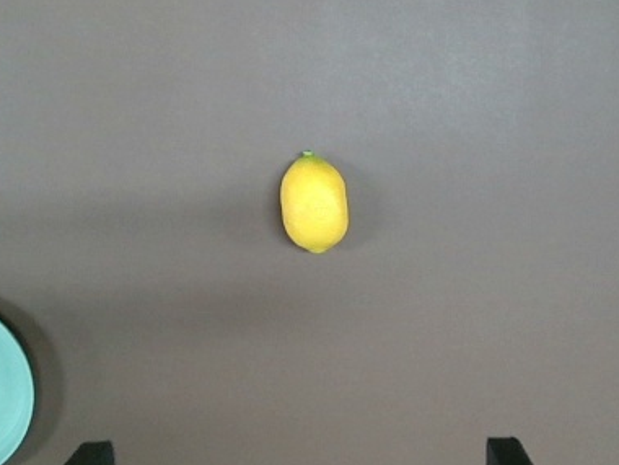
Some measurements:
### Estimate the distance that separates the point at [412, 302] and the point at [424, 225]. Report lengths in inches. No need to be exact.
About 3 inches apart.

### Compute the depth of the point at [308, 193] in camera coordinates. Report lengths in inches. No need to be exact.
About 22 inches.

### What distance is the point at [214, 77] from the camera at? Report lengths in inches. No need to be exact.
23 inches, roughly.

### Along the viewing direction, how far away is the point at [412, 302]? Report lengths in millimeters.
Approximately 621 millimeters.

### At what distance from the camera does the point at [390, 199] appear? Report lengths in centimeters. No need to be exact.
Depth: 60 centimeters.

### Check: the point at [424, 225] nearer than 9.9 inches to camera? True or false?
False

